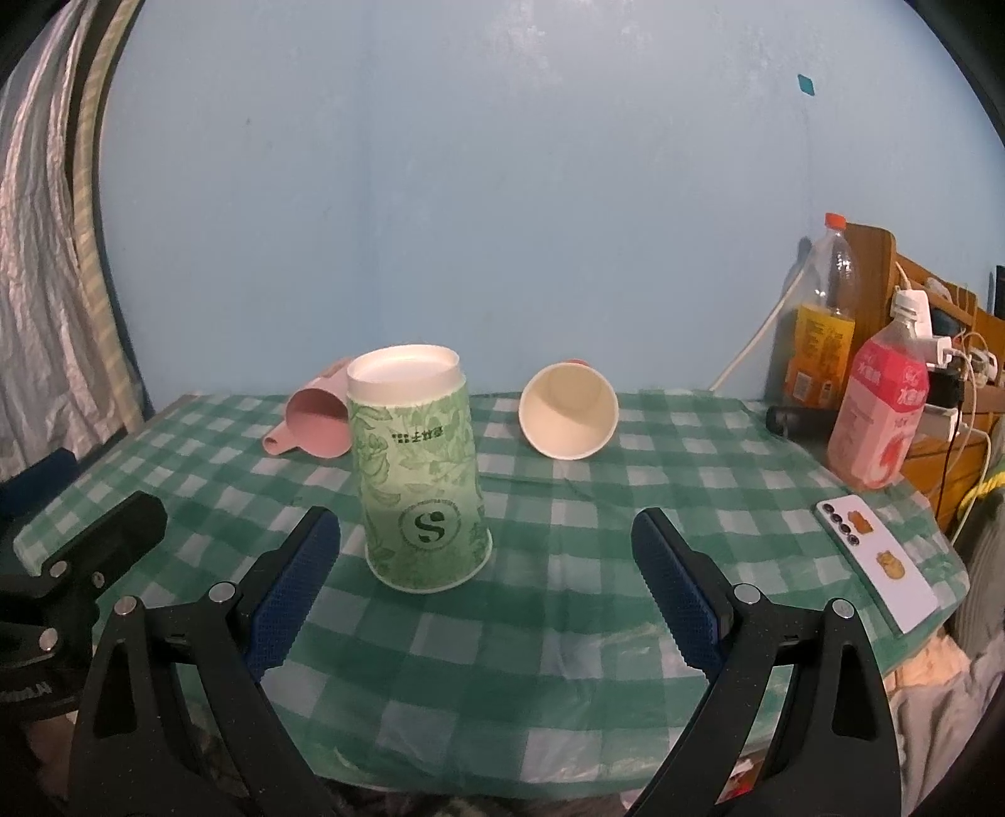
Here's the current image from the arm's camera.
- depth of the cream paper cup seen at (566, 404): 40.0 cm
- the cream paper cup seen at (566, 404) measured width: 9.0 cm
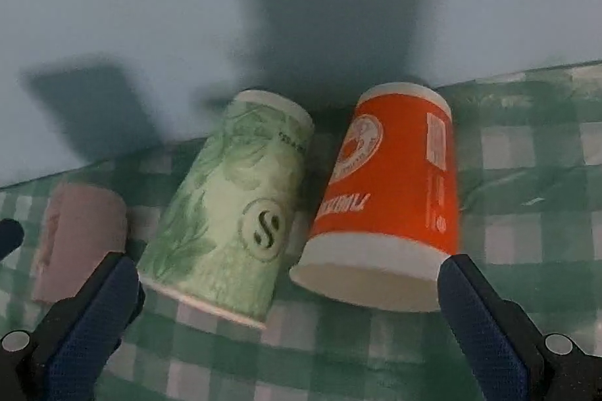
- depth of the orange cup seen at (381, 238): 15.3 cm
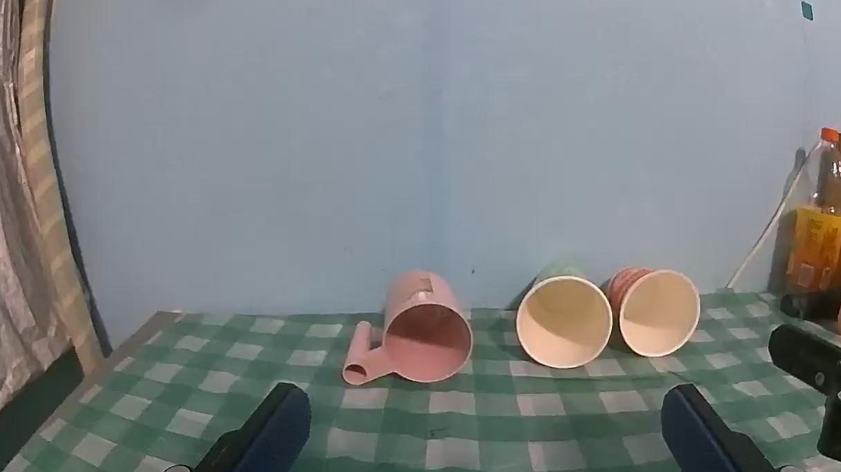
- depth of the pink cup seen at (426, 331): 42.4 cm
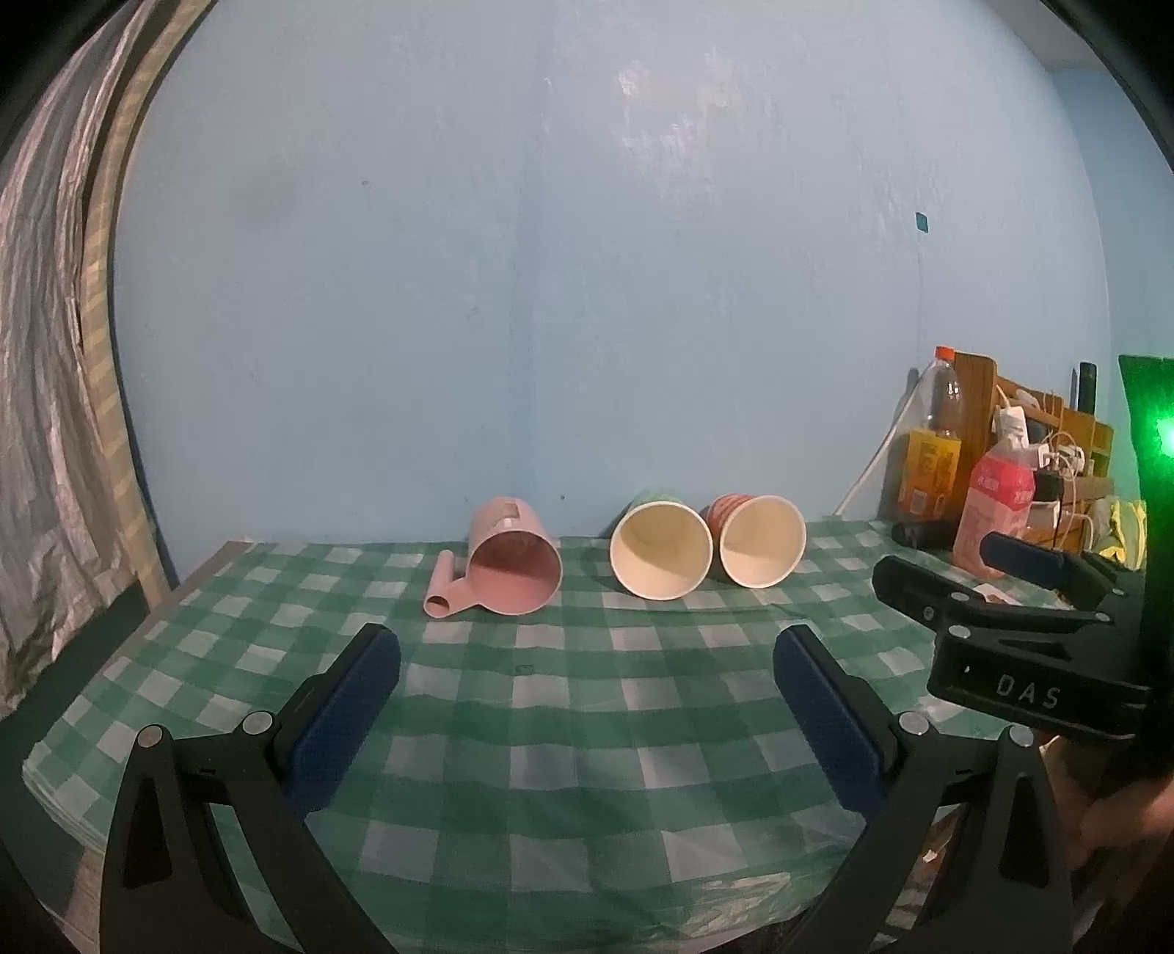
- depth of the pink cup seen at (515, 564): 41.2 cm
